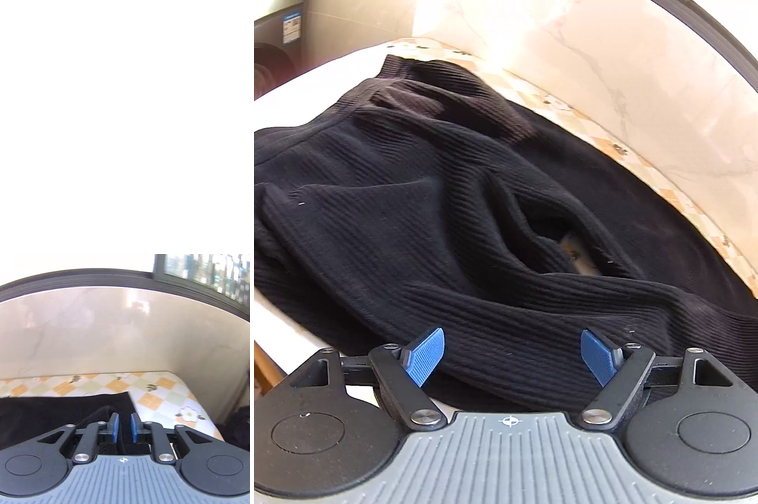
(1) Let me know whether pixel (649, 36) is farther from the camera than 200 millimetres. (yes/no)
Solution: Yes
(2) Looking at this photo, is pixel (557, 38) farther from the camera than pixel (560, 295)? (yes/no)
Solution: Yes
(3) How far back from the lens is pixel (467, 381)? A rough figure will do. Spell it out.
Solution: One hundred eighty millimetres
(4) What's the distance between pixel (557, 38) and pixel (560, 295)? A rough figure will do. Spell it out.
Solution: Four hundred eighty-seven millimetres
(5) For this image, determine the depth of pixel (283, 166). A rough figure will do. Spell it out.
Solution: Two hundred twenty millimetres
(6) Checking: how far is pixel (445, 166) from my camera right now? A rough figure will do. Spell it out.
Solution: Two hundred ninety-five millimetres
